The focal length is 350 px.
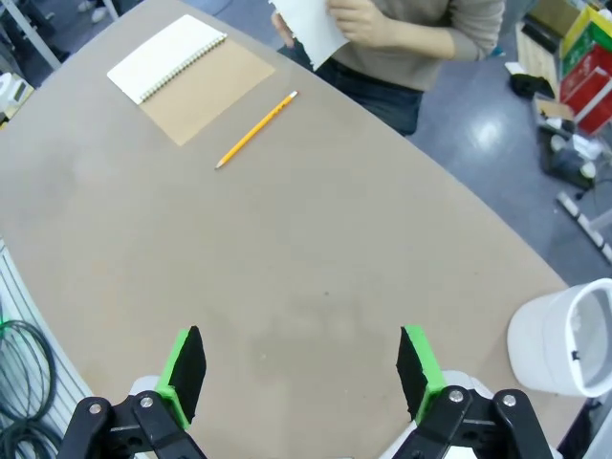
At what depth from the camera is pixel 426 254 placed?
1.488 ft

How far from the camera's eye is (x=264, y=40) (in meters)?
1.664

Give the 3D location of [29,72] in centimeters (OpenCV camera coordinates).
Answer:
(-196.5, -116.8, 168.0)

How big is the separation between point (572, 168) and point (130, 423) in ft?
6.409

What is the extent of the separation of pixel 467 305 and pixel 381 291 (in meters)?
0.124

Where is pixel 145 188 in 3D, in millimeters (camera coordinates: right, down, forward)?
(-245, -74, 487)

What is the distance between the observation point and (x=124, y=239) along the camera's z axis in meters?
0.466

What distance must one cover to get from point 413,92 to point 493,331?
0.579 meters

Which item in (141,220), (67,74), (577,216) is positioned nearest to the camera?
(141,220)

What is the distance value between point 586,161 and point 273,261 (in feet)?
5.501

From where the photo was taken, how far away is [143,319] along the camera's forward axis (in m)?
0.433

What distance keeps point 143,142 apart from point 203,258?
0.229m

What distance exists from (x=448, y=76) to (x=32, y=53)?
284.2 cm

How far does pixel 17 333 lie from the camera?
0.554 meters

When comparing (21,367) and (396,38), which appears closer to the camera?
(396,38)

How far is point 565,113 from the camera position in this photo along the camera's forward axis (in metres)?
1.446

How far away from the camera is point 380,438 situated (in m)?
0.387

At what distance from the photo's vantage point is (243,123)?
51.4 cm

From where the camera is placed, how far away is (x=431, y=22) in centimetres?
53.9

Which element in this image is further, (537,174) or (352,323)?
(537,174)

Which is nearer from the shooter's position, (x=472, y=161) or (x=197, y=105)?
(x=197, y=105)

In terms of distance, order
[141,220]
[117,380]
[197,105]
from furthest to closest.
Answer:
[197,105] → [141,220] → [117,380]

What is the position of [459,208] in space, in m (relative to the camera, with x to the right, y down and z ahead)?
(0.221, -0.041, 0.472)
